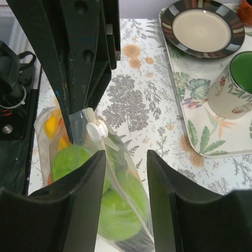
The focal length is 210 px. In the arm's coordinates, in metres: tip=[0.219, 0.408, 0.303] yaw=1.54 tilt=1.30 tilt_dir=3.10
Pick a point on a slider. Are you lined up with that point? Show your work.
Slider: pixel (95, 130)
Where the gripper would land, going straight down: (120, 196)
Gap right in the picture ~ -0.023 m
Gap up in the picture ~ 0.017 m
Picture right, in the arm's axes = (cos(yaw), sin(yaw)) = (cos(1.54), sin(1.54)) = (0.031, 1.000)
Picture up, in the arm's axes = (-sin(yaw), cos(yaw)) = (-1.000, 0.031)
Move = gap right * picture right + gap up * picture up = -0.023 * (0.031, 1.000) + 0.017 * (-1.000, 0.031) = (-0.018, -0.022) m
New position = tip + move = (0.219, 0.408) + (-0.018, -0.022) = (0.201, 0.386) m
Length of the move = sqrt((-0.018)**2 + (-0.022)**2) = 0.028 m
Lined up (within 0.02 m)? 0.028 >= 0.02, so no
